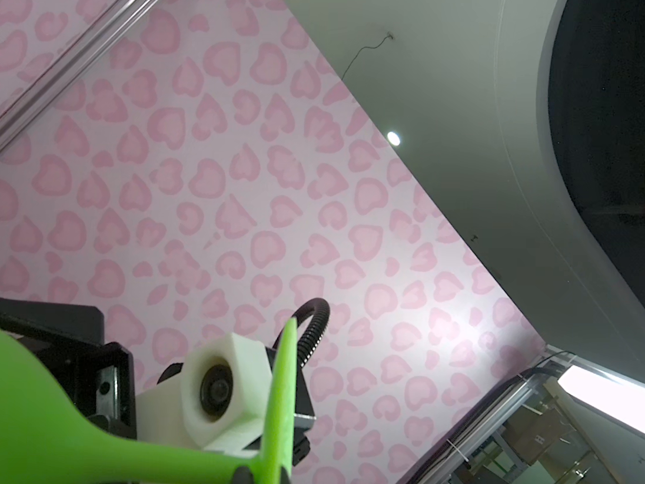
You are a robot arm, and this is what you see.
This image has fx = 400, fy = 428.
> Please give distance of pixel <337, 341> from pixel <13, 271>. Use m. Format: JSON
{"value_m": 0.644}
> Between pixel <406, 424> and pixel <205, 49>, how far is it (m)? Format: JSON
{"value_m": 0.818}
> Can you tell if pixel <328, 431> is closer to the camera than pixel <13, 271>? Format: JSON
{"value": false}
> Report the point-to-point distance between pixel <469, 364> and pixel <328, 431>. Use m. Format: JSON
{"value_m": 0.331}
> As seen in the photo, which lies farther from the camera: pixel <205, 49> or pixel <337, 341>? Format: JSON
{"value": "pixel <337, 341>"}
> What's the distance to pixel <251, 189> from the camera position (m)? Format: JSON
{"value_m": 0.764}
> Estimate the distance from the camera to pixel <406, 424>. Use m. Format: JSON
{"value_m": 0.872}
